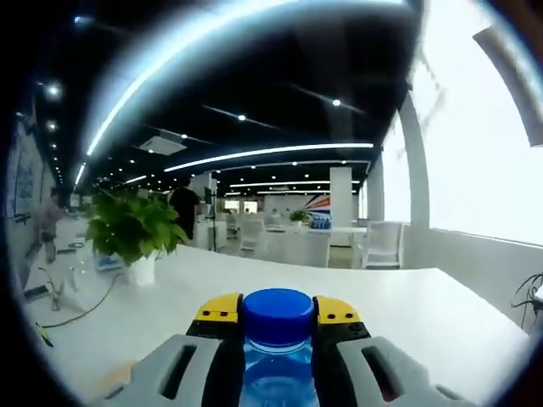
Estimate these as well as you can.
[INFO] the spot at pixel column 198, row 149 range from camera: 3.89 meters
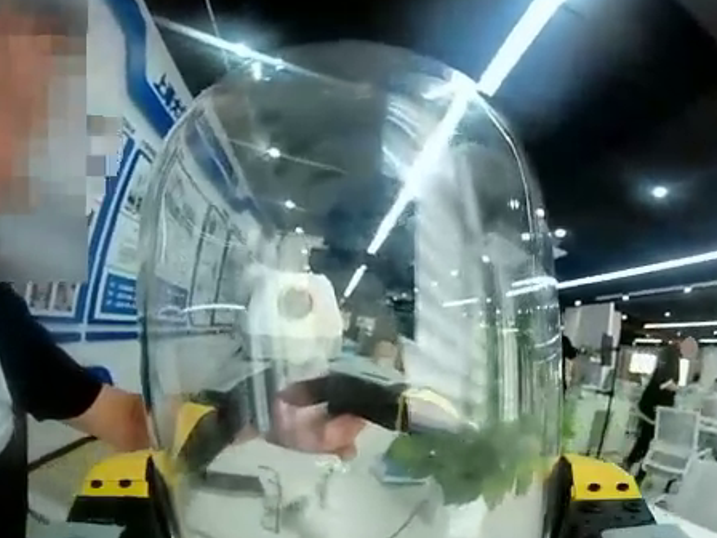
[INFO] the spot at pixel column 501, row 24 range from camera: 1.48 meters
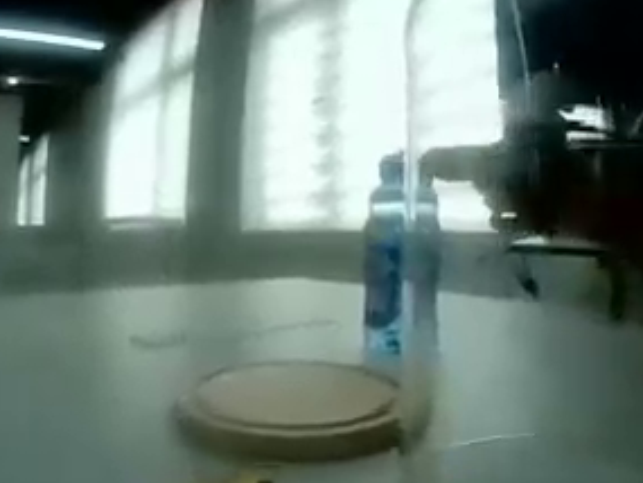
[INFO] the spot at pixel column 188, row 378 range from camera: 0.41 meters
